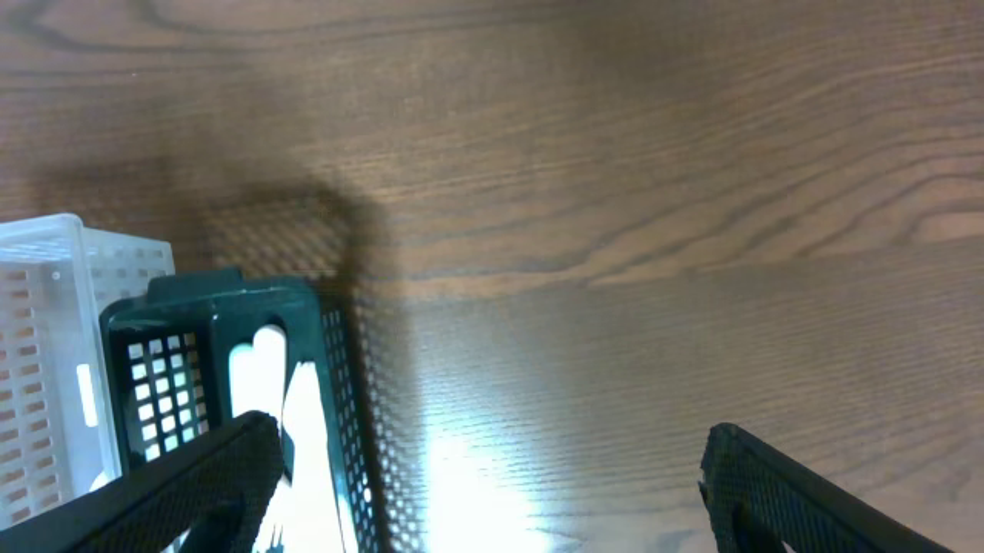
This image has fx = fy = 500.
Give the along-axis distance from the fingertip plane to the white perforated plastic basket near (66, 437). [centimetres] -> approx. 20.7 cm
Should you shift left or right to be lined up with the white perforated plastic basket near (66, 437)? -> left
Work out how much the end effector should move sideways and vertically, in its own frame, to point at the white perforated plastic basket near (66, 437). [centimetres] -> left: 31.1 cm; down: 18.9 cm
